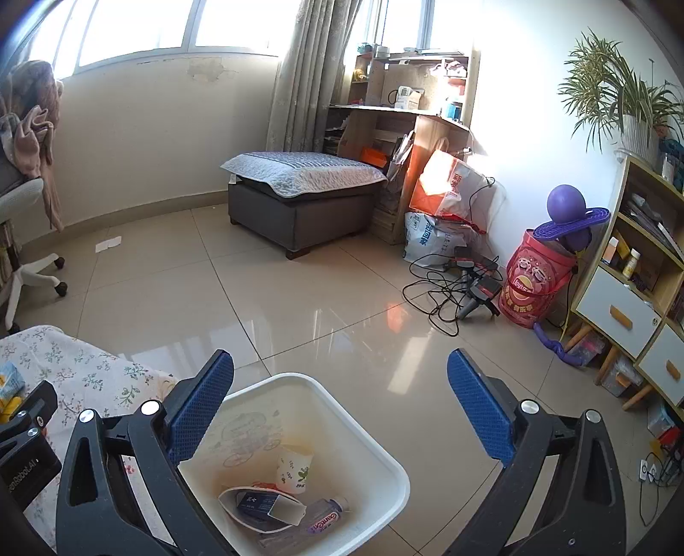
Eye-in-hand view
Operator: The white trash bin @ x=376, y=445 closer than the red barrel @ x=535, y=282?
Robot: Yep.
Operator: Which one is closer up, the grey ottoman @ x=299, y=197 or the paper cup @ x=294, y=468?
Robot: The paper cup is closest.
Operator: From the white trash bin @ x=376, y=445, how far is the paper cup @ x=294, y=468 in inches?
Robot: My estimate is 7.7 in.
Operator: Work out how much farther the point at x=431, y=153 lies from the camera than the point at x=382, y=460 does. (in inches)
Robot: The point at x=431, y=153 is farther by 36.7 in.
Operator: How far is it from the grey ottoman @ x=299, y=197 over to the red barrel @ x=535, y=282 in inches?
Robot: Approximately 38.0 in.
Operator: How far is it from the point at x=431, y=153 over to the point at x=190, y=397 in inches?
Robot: Roughly 54.4 in.
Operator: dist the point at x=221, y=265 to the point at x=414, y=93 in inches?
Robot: Close to 57.0 in.
